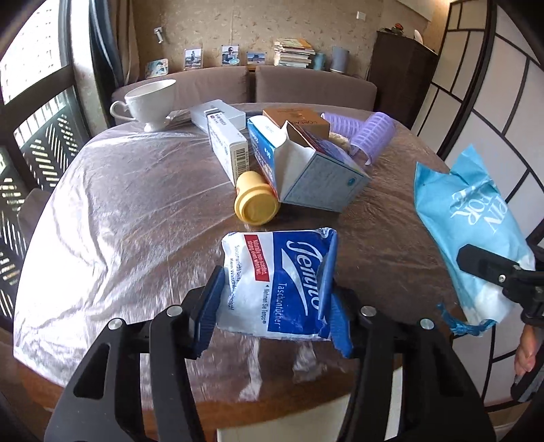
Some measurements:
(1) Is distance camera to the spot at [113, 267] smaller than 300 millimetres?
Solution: yes
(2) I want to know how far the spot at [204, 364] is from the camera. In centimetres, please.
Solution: 10.3
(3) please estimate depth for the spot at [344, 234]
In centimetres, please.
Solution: 17.3
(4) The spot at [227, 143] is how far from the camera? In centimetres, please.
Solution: 16.3
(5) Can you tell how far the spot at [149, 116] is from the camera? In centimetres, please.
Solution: 24.5
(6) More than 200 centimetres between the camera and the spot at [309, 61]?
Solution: no
